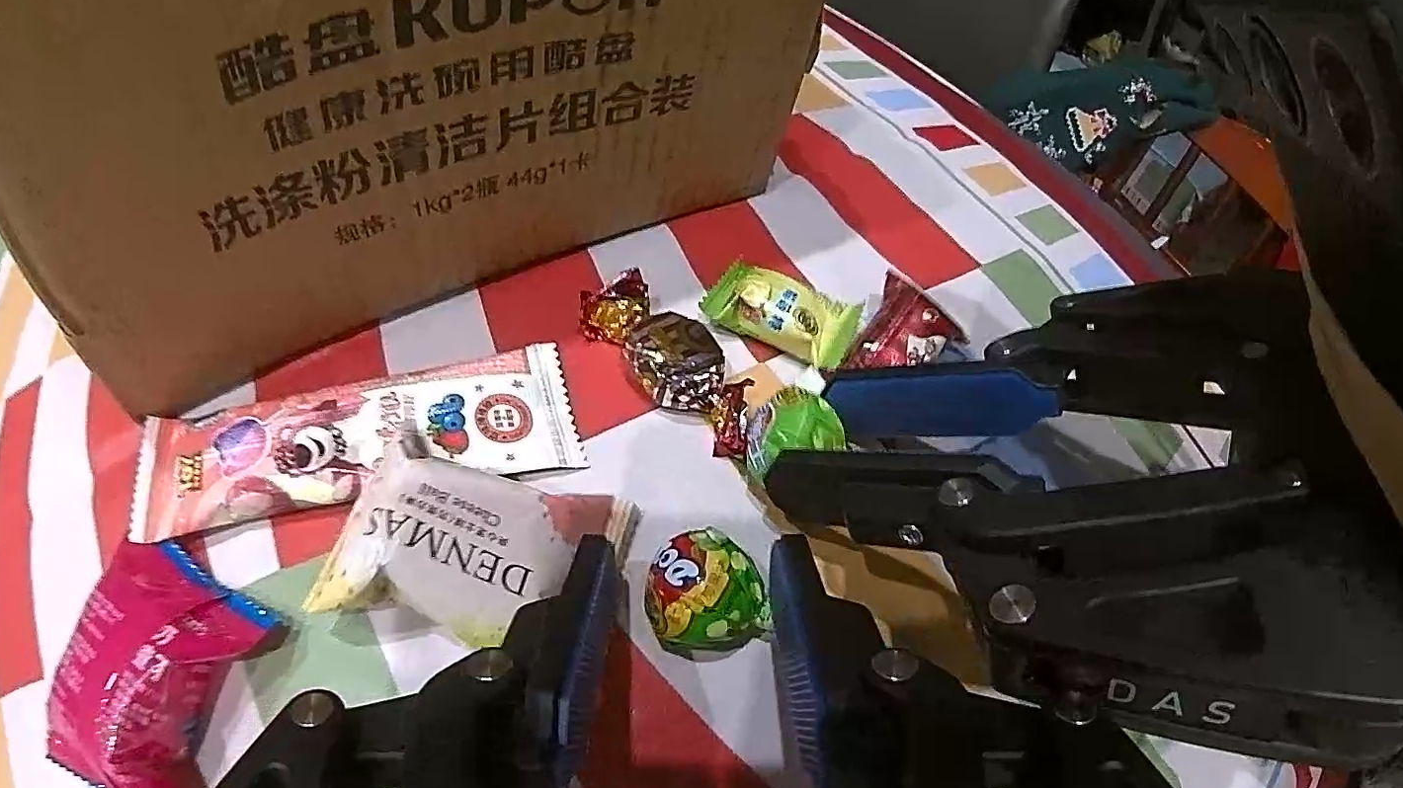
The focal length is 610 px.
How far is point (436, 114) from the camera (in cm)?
12.0
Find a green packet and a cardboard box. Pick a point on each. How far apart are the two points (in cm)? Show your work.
Green packet: at (759, 303), depth: about 17.3 cm
Cardboard box: at (336, 44), depth: about 9.1 cm
Gap in the image plane: about 10.1 cm
Depth gap = 17.3 - 9.1 = 8.2 cm
Straight-line distance = sqrt(gap in the image plane^2 + depth gap^2) = sqrt(10.1^2 + 8.2^2) = 13.0 cm
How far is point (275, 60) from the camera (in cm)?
8.5
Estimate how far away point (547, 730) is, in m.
0.070
